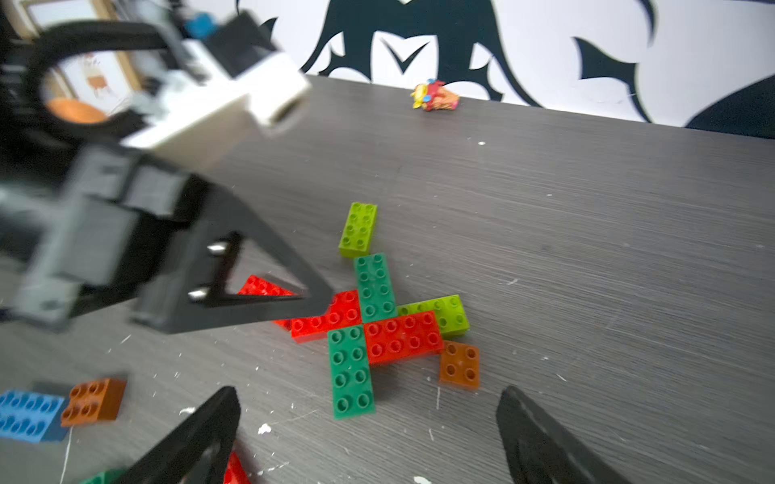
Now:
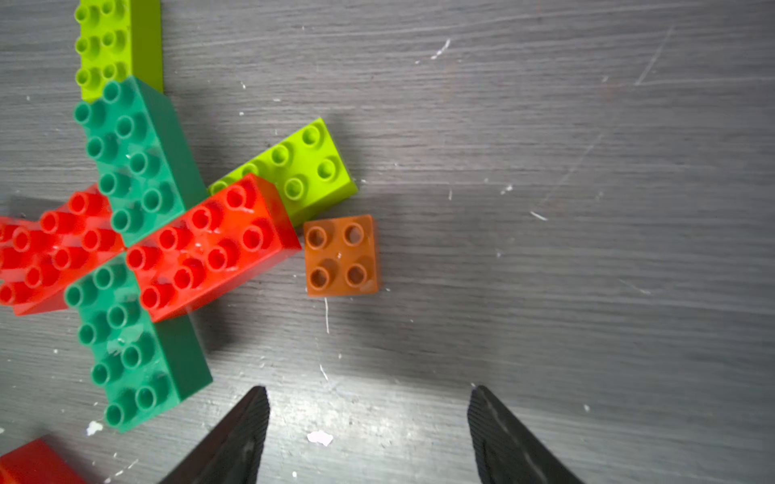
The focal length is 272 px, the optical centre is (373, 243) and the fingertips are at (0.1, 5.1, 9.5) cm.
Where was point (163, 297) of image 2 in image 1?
[383, 351]
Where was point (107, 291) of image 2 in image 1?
[353, 340]
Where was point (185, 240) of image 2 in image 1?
[397, 329]
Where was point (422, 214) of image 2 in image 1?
[499, 357]
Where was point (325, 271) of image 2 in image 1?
[455, 367]
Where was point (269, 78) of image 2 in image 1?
[424, 265]
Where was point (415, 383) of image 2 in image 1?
[488, 458]
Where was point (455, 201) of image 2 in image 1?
[517, 356]
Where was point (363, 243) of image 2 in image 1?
[475, 359]
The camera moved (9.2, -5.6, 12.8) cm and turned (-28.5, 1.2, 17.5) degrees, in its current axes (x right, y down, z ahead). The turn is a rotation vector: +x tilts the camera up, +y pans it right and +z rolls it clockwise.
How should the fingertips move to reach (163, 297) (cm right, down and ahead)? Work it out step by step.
In image 1: (383, 351)
Lens distortion: small
With the camera's turn undone = (383, 351) rotated by (28.5, -1.2, -17.5) degrees = (387, 206)
Disparity in x = 387 - 163 = 224 px
Pixels from centre = 387 - 373 = 14 px
Depth = (focal length * move right - pixels from centre * move ahead) / disparity = (272 * 9.2 - 14 * 12.8) / 224 = (2502.4 - 179.2) / 224 = 2323.2 / 224 = 10.4 cm
Right of the camera: about -8.0 cm
Down from the camera: about 1.9 cm
From the fingertips = (right, down, depth) - fingertips = (-8.0, 1.9, 10.4) - (0.1, 5.1, 9.5) = (-8.1, -3.2, 0.9) cm
Is that point where the fingertips would close? no
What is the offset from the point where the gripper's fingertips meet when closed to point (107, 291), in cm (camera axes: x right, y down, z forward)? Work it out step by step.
In image 1: (353, 340)
Lens distortion: small
With the camera's turn undone = (353, 340) rotated by (28.5, -1.2, -17.5) degrees = (357, 205)
Disparity in x = 357 - 107 = 250 px
Pixels from centre = 357 - 373 = -16 px
Depth = (focal length * move right - pixels from centre * move ahead) / disparity = (272 * 9.2 - (-16) * 12.8) / 250 = (2502.4 - (-204.8)) / 250 = 2707.2 / 250 = 10.8 cm
Right of the camera = (x - centre x) * depth / focal length = (107 - 373) * 10.8 / 272 = -10.6 cm
Down from the camera = (y - centre y) * depth / focal length = (291 - 243) * 10.8 / 272 = 1.9 cm
From the fingertips = (right, down, depth) - fingertips = (-10.6, 1.9, 10.8) - (0.1, 5.1, 9.5) = (-10.7, -3.2, 1.3) cm
Is that point where the fingertips would close? no
